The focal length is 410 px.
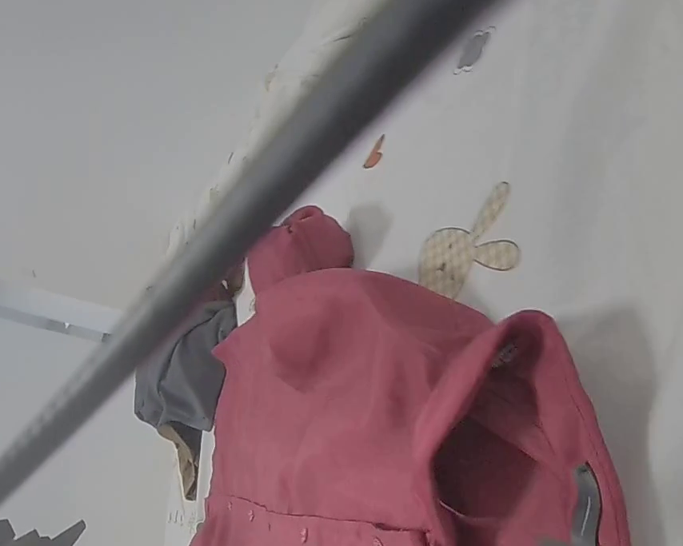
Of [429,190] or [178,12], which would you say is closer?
[429,190]

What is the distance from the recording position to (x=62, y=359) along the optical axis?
9.279ft

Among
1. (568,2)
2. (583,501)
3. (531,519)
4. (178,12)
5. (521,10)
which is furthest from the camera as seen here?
(178,12)

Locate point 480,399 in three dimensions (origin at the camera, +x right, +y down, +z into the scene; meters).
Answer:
(0.052, 0.048, 0.146)

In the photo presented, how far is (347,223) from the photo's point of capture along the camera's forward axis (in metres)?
0.409

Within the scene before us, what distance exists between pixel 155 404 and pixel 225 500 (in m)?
0.307

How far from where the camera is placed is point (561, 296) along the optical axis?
6.05 inches

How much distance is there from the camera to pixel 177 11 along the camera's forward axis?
936 mm

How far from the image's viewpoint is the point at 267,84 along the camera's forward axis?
1050mm

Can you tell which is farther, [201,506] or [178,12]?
[178,12]

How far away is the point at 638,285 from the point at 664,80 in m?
0.093

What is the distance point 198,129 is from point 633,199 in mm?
1295

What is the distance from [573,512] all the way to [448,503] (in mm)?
59

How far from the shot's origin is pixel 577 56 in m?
0.189

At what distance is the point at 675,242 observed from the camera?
4.43 inches

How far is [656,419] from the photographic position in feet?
0.325

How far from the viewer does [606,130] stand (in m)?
0.157

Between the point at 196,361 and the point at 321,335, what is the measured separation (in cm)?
54.9

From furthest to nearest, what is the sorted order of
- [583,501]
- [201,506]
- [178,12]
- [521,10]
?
[178,12] → [201,506] → [521,10] → [583,501]

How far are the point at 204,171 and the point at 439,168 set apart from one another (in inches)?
49.27

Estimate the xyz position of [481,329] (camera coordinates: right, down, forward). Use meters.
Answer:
(0.063, 0.025, 0.179)

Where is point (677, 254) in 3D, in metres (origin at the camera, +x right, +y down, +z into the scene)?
(0.110, -0.010, 0.110)

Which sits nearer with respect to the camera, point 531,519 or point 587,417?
point 587,417
